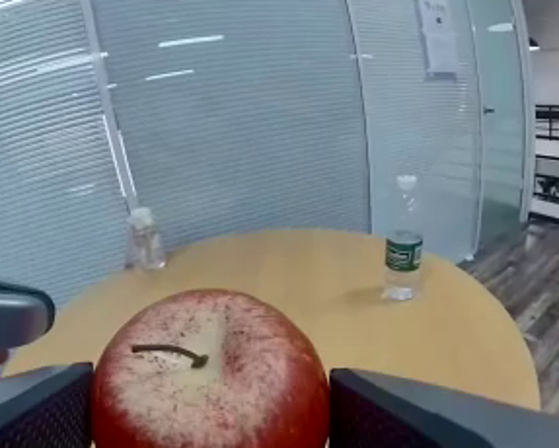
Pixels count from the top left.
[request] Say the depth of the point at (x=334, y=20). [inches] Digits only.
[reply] 46.0
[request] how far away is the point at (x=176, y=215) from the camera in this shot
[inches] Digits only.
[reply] 41.1
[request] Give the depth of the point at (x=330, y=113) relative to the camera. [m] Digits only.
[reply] 1.260
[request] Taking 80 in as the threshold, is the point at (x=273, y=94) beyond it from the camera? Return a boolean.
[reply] False
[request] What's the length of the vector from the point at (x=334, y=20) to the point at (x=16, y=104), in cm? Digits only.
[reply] 130.3
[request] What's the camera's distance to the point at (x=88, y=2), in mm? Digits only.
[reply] 712
